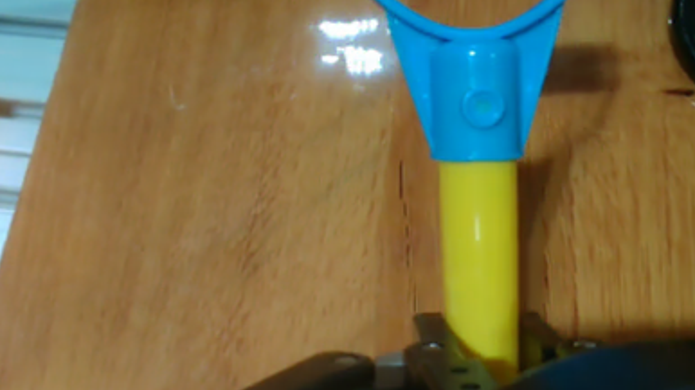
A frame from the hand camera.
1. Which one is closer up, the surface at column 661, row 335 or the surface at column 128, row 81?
the surface at column 661, row 335
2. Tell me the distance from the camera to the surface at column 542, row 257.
0.343 meters
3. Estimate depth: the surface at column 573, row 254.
0.343 meters
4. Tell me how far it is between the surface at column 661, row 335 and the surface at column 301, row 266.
0.149 meters
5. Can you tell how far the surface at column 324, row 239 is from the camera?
0.354 meters
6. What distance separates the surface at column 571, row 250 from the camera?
0.343 meters
